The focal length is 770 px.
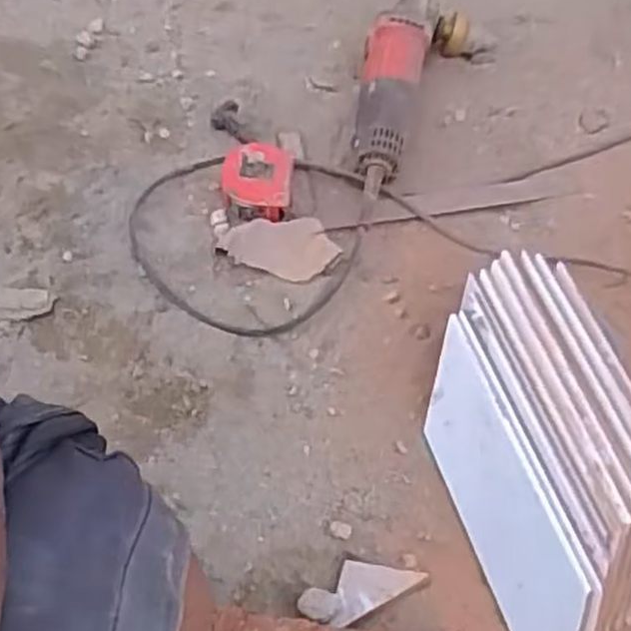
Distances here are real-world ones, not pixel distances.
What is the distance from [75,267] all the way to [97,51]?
315 mm

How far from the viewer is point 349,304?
75.4 centimetres

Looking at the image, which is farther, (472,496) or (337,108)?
(337,108)

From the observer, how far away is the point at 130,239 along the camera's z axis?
778mm

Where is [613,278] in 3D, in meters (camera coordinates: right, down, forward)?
(0.288, -0.034, 0.780)

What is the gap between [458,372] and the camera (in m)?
0.659

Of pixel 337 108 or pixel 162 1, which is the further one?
pixel 162 1

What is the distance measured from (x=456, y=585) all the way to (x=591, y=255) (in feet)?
1.240

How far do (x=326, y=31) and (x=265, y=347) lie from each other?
459mm

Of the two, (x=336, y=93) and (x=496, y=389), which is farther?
(x=336, y=93)

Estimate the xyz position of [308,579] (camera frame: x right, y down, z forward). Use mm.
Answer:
(-7, 214, 610)

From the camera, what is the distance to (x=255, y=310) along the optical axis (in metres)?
0.744

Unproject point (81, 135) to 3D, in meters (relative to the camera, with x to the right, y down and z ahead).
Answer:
(-0.257, -0.196, 0.841)

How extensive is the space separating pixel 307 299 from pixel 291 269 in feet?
0.122

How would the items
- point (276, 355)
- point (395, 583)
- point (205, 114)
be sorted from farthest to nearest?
point (205, 114)
point (276, 355)
point (395, 583)

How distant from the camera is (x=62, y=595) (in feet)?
0.750

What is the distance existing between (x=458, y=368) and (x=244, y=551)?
0.770 feet

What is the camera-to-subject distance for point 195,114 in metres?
0.885

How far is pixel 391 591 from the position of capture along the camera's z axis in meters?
0.591

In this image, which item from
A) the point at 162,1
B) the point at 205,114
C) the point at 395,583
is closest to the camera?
the point at 395,583

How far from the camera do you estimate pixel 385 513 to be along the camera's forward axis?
63.9 centimetres

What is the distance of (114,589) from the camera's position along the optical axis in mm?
239

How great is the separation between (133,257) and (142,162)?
5.14 inches
